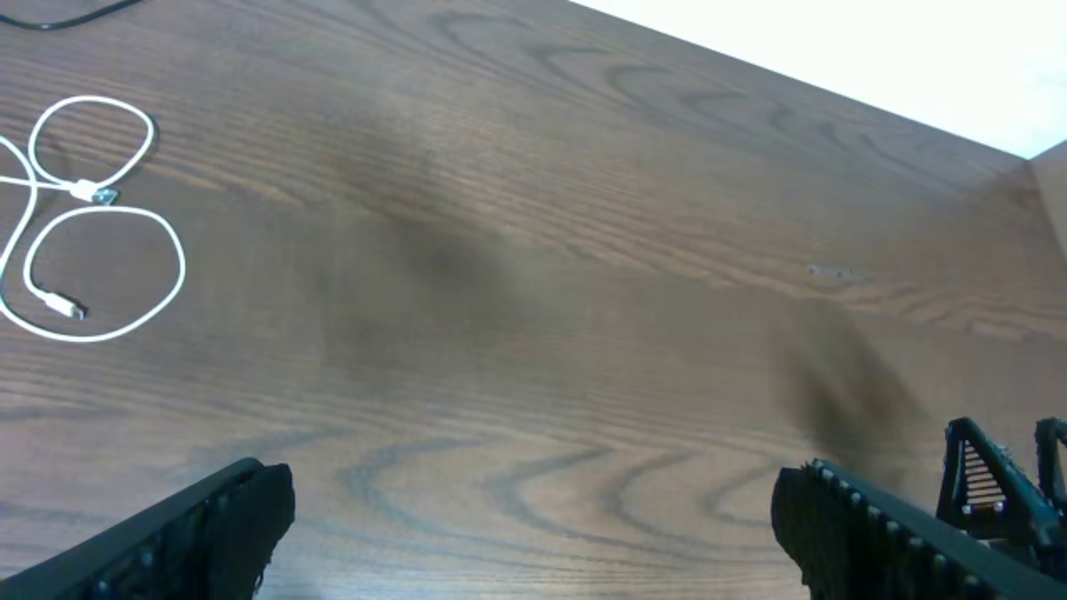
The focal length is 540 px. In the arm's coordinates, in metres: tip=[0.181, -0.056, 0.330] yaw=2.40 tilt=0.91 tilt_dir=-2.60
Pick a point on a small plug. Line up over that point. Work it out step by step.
Small plug: pixel (60, 305)
Spot straight below the gripper: (370, 518)
Gap right in the picture ≈ -0.223 m
Gap up in the picture ≈ 0.131 m
Picture right, in the arm's axes = (cos(yaw), sin(yaw)) = (cos(2.40), sin(2.40)) = (-0.737, 0.675)
Picture up, in the arm's axes = (-sin(yaw), cos(yaw)) = (-0.675, -0.737)
Move = gap right · picture right + gap up · picture up = -0.223 · (-0.737, 0.675) + 0.131 · (-0.675, -0.737) = (0.076, -0.247) m
Goal = tip + move = (0.181, -0.056) + (0.076, -0.247) = (0.257, -0.303) m
Length of the move = √(0.076² + (-0.247)²) = 0.258 m
Lined up already (within 0.02 m)? 0.258 ≥ 0.02, so no
